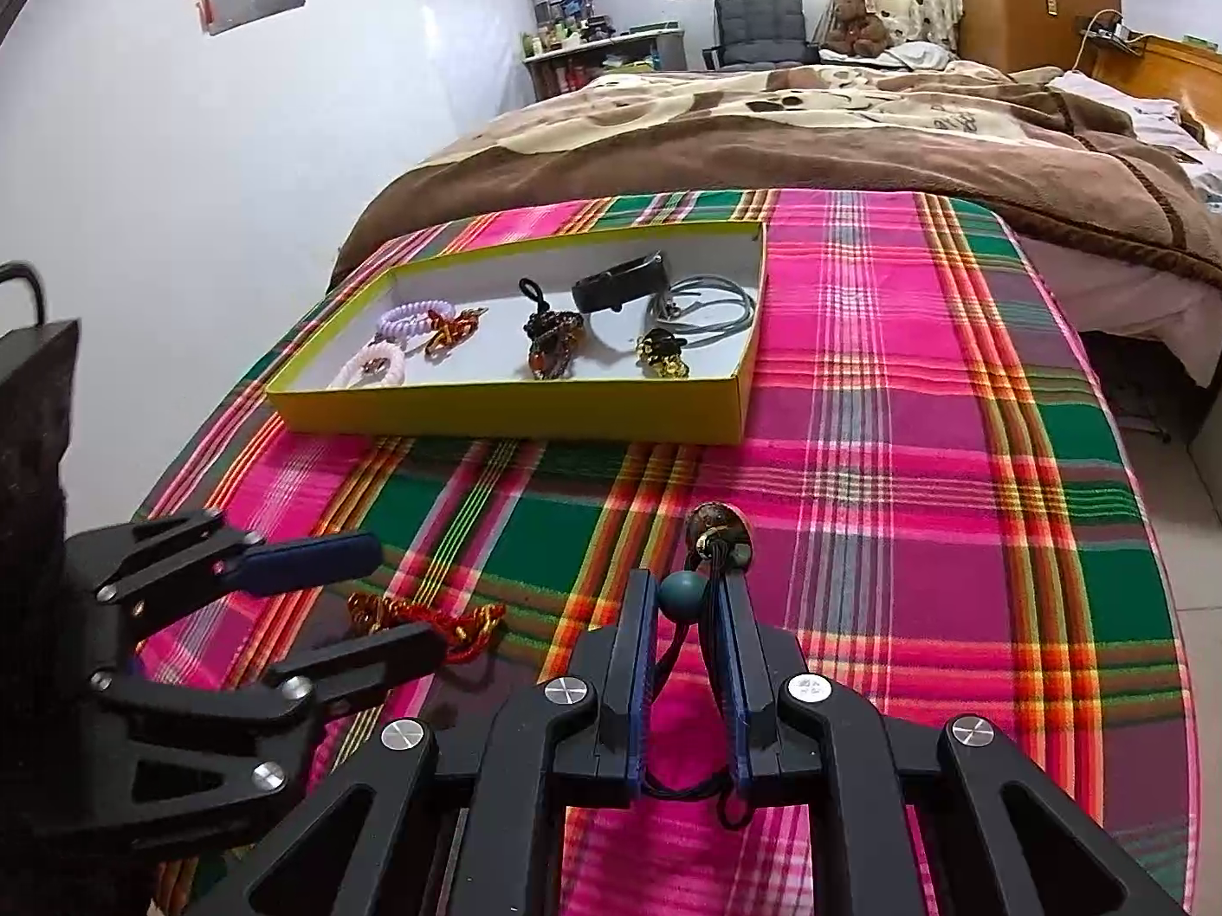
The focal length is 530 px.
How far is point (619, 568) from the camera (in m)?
0.174
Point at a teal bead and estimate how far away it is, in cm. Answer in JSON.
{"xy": [682, 589], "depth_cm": 11.9}
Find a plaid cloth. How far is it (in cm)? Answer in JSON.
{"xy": [932, 479], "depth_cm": 17.9}
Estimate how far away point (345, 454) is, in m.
0.243
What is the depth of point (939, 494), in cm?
17.3
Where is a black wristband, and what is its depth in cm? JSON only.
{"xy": [633, 280], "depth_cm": 24.9}
